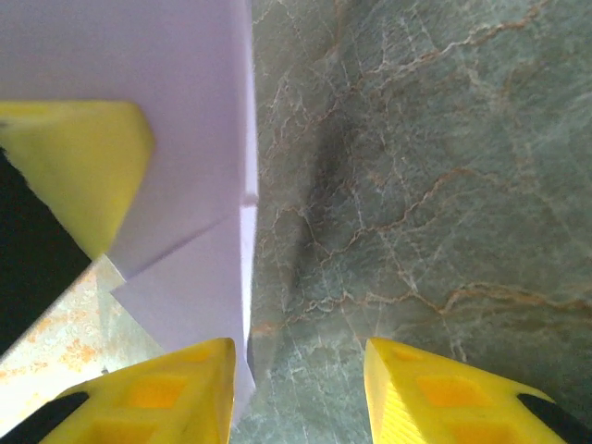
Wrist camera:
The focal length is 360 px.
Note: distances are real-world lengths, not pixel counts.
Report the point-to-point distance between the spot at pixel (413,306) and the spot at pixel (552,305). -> 1.3 inches
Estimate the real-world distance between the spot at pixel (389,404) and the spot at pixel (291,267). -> 2.8 inches
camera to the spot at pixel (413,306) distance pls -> 3.7 inches
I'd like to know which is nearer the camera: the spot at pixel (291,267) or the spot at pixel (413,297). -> the spot at pixel (413,297)
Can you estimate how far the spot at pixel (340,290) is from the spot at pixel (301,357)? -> 1.5 inches
